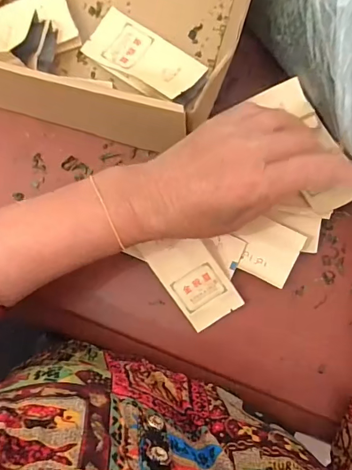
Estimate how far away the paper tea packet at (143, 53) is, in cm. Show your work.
Edges: (95, 29), (190, 88)
Actual size ≈ 10.1 cm
Size in the image = √((190 − 95)² + (88 − 29)²) = 112 px
Focal length ≈ 410 px
Depth = focal length × actual size / size in the image = 410 × 10.1 / 112 = 37.0 cm
